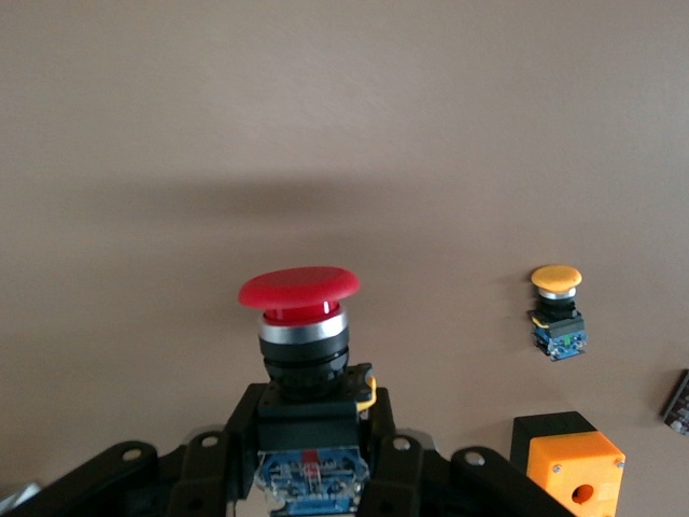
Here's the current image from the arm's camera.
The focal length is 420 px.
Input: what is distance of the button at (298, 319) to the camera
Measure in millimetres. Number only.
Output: 131
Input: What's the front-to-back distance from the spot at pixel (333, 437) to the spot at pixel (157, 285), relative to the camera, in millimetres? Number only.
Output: 208
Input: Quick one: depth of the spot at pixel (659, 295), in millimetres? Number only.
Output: 397
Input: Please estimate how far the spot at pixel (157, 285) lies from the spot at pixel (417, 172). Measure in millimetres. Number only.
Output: 230
